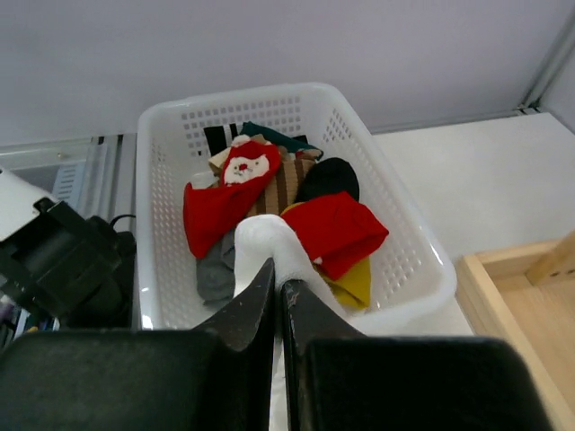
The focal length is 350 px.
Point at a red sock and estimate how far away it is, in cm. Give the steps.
Pixel: (338, 231)
Endpoints: (313, 198), (360, 259)
Apparent span = √((360 − 313)² + (259 − 198)²) = 77 px
Physical span ≈ 8.6 cm
Distance from the camera = focal length × physical span / apparent span = 350 × 8.6 / 77 = 39.1 cm
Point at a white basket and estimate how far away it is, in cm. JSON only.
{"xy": [411, 268], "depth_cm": 34.4}
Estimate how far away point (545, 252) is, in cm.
38.2
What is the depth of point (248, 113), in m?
0.481
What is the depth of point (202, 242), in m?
0.388
